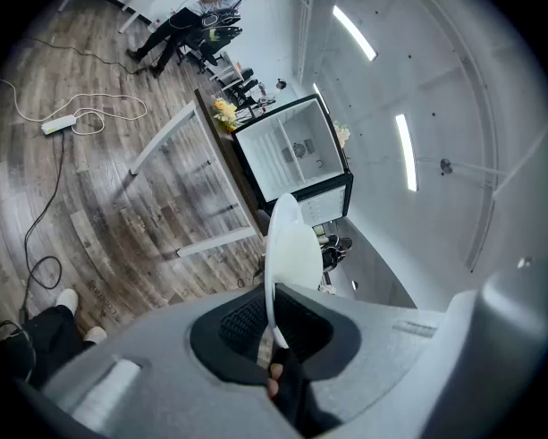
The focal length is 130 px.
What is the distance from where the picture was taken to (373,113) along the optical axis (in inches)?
108.19

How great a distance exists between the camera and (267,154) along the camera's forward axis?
0.80m

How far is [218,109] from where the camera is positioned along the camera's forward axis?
526mm

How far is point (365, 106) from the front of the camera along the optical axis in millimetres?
2856

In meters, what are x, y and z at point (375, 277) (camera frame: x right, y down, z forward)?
(2.894, 1.664, 3.128)

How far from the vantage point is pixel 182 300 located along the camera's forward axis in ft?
2.63

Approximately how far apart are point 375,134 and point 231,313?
5001mm

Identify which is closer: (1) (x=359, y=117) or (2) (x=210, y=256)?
(2) (x=210, y=256)

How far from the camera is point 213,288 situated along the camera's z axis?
1.13 metres

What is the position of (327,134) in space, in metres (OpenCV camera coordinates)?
(0.261, -0.416, 0.569)

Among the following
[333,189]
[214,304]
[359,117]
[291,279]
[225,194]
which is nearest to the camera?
[214,304]

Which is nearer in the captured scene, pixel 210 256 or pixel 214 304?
pixel 214 304

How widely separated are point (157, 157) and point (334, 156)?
4.547 ft

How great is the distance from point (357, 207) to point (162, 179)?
4869 millimetres

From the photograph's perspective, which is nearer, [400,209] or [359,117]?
[400,209]

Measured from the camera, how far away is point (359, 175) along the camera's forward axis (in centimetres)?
427.7

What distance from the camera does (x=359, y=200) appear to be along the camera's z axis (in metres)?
4.18

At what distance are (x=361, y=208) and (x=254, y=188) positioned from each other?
4.37 m

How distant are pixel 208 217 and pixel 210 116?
1.09 metres

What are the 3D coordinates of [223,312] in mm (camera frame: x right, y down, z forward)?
(-29, 52, 65)

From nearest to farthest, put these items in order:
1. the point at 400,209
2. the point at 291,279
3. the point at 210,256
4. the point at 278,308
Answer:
the point at 278,308
the point at 291,279
the point at 210,256
the point at 400,209

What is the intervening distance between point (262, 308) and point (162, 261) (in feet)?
3.45

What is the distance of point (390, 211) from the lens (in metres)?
3.26
